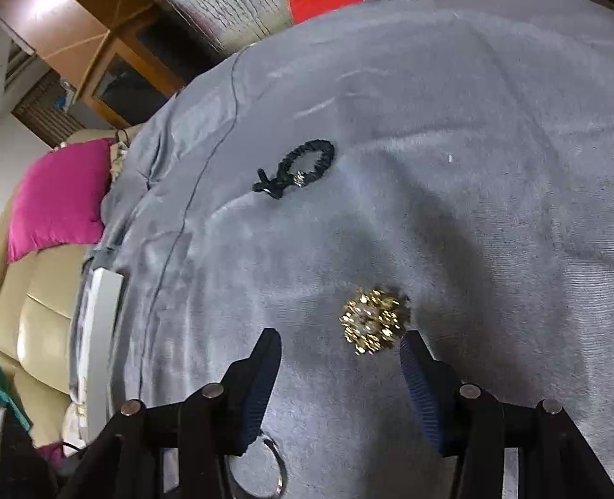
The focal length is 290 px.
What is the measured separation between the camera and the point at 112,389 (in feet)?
1.046

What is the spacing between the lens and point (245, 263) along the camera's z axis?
0.256m

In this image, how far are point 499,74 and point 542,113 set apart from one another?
0.225 feet

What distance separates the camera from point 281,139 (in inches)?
13.01

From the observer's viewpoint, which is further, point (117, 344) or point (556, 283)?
point (117, 344)

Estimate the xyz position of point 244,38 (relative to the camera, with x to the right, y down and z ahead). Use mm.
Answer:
(-250, -766, 832)

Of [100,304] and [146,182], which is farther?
[146,182]

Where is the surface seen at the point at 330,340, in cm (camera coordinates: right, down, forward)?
(1.4, 5.5, 16.8)

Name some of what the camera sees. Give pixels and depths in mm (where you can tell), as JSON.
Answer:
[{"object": "gold brooch", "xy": [373, 320], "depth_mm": 150}, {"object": "pink cushion", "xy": [58, 200]}, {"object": "cream sofa", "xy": [25, 304]}, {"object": "white jewelry box", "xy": [96, 342], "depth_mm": 366}]

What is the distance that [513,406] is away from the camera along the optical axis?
0.201ft

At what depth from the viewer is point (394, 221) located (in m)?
0.179

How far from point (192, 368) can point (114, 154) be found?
2.645ft

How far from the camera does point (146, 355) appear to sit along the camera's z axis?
298mm

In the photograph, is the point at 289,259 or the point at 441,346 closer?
the point at 441,346

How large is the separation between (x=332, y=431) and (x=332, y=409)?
0.044 feet

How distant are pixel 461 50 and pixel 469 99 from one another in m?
0.104

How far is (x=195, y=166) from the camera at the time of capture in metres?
0.490

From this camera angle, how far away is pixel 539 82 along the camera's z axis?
6.15 inches
